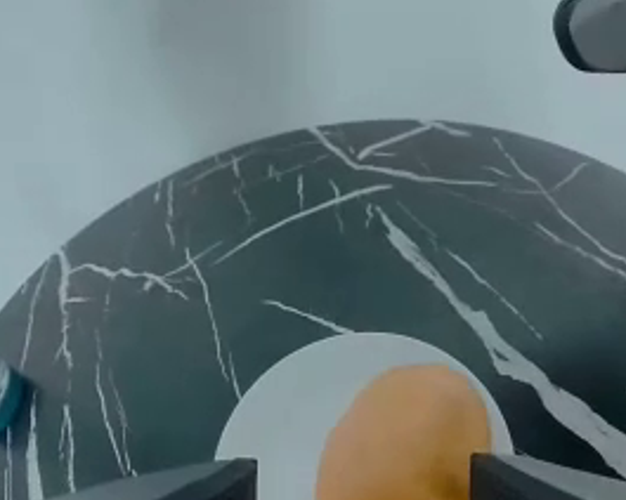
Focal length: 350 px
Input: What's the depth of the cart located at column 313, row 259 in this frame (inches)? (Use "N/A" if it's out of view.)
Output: N/A
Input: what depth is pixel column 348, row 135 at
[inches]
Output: 16.8
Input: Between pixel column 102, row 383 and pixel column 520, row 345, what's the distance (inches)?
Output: 11.9
